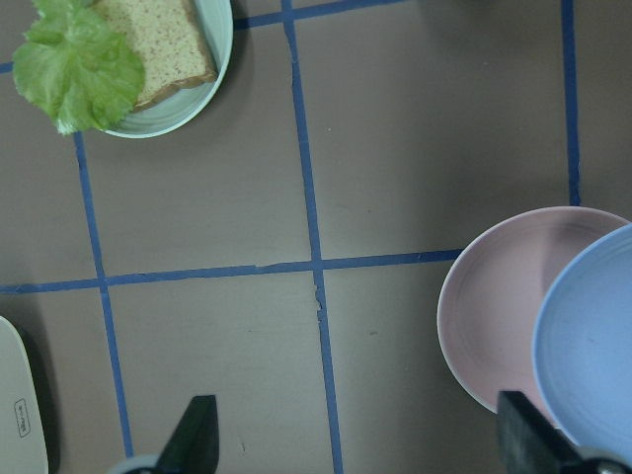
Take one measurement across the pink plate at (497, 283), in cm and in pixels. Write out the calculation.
Real size ≈ 18.6 cm
Edges: (476, 399), (554, 208)
Apparent size = √((554 − 476)² + (399 − 208)²) = 206 px
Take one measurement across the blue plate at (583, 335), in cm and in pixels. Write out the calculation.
Real size ≈ 15.8 cm
Edges: (582, 251), (582, 445)
Apparent size = 445 − 251 = 194 px
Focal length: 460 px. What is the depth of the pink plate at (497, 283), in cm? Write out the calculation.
Depth = focal length × real size / apparent size = 460 × 18.6 / 206 = 41.5 cm
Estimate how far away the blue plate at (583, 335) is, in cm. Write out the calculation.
Depth = focal length × real size / apparent size = 460 × 15.8 / 194 = 37.5 cm
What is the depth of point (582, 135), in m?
0.404
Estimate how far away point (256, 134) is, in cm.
45.5
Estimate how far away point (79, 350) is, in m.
0.522
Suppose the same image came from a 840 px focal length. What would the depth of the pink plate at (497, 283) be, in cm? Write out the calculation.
Depth = focal length × real size / apparent size = 840 × 18.6 / 206 = 75.8 cm
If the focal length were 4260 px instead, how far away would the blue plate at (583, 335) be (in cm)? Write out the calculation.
Depth = focal length × real size / apparent size = 4260 × 15.8 / 194 = 346.9 cm
